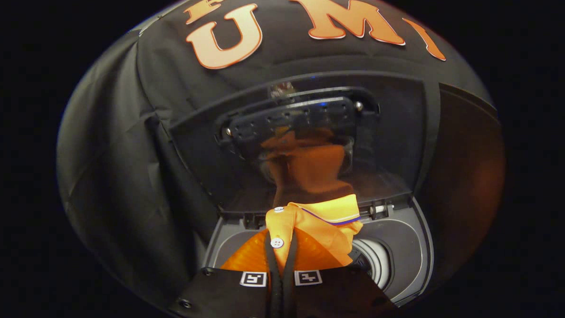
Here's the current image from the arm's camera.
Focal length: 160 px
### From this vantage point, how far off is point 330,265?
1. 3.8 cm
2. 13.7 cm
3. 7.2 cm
3

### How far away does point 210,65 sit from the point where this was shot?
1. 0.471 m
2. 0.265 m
1

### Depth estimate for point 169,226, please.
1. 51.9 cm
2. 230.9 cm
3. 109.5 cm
1

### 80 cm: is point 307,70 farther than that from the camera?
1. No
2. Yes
1

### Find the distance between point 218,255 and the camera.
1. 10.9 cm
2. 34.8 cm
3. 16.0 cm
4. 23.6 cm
4

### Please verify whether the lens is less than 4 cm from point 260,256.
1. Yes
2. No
2

